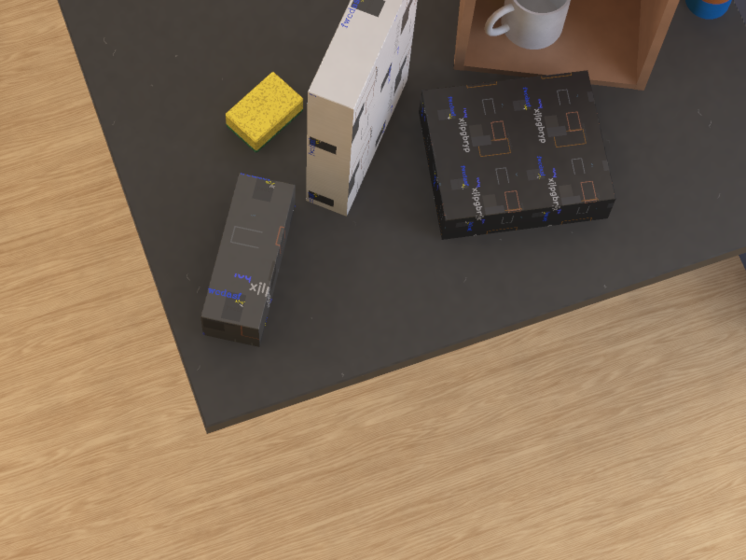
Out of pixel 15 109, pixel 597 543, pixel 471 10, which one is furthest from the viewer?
pixel 15 109

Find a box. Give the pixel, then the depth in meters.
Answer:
(355,97), 2.019 meters

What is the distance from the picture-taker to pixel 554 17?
230.6 centimetres

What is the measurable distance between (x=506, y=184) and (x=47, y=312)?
0.958 meters

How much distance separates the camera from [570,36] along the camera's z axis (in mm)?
2386

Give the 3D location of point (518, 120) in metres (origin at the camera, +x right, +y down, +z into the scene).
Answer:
(0.181, -0.198, 2.283)

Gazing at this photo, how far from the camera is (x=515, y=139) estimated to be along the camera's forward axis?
2.274m

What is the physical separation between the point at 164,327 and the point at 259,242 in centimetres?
73.0

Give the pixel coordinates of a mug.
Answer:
[530, 21]

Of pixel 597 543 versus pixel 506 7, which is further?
pixel 597 543

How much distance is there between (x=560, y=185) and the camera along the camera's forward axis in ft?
7.394

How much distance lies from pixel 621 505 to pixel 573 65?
0.785m

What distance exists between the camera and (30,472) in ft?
9.218

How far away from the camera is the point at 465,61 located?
7.767ft

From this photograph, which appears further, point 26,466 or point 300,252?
point 26,466

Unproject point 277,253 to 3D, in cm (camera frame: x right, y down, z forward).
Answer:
(-11.5, -3.2, 220.5)

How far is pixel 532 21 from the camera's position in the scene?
230.9cm

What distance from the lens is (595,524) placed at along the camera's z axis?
2816 millimetres

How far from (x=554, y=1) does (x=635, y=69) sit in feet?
0.456
